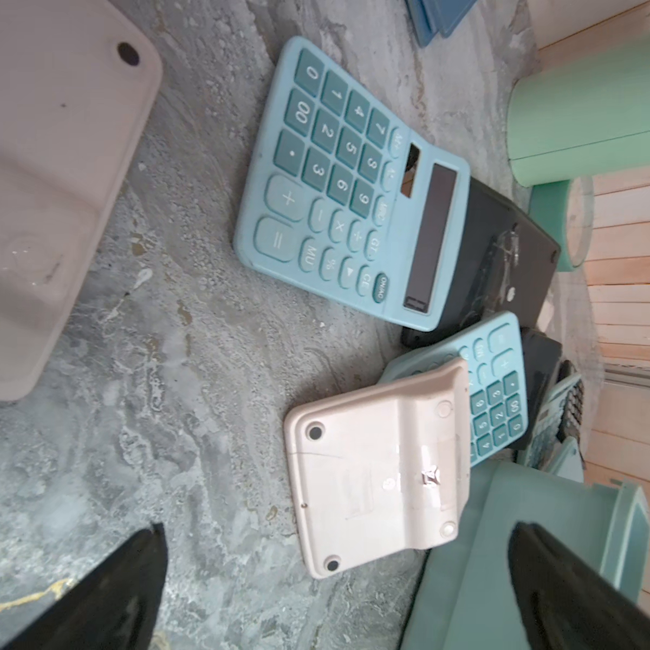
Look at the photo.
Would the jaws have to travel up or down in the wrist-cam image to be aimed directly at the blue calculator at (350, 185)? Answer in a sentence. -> Go up to aim at the blue calculator at (350, 185).
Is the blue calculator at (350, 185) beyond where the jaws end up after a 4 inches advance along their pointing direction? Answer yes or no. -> yes
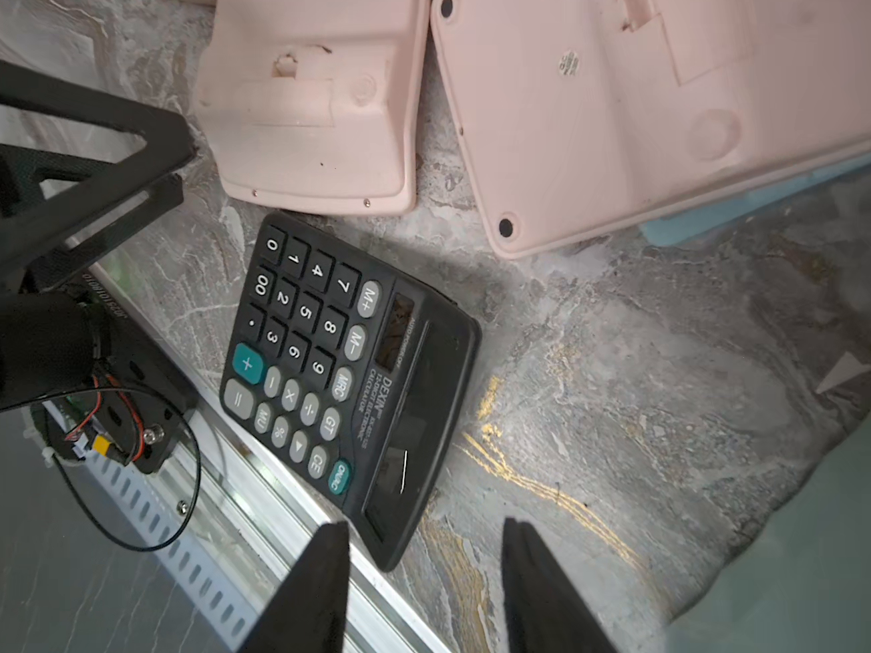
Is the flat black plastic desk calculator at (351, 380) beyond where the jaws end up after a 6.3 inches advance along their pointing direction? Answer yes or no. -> no
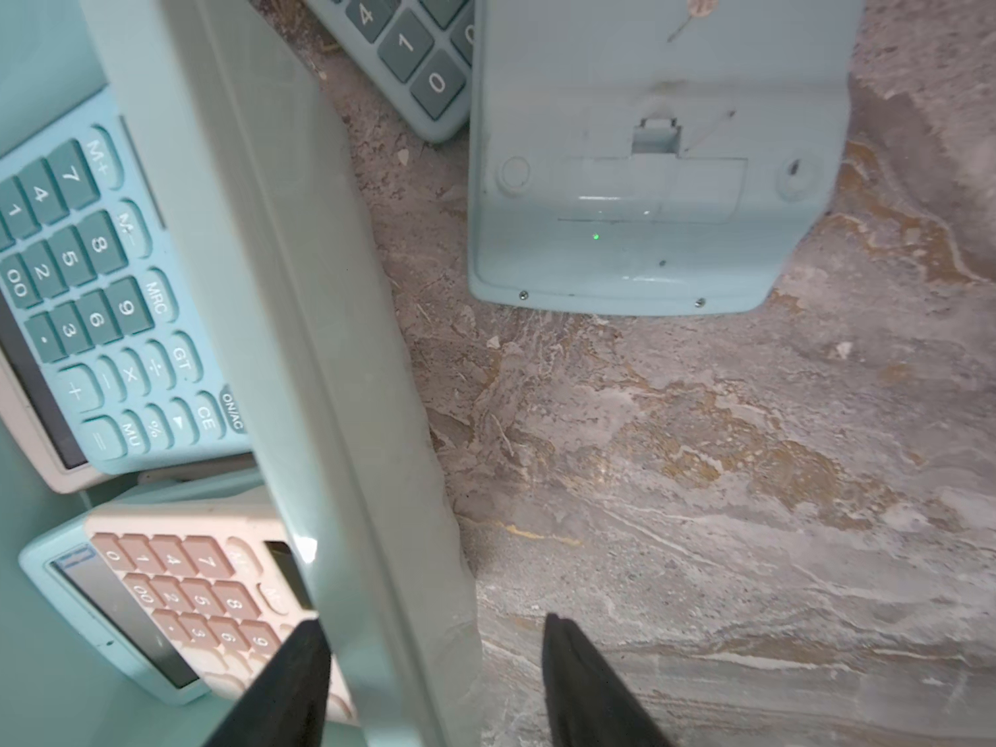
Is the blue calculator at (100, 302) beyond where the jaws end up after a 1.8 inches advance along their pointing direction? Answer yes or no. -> yes
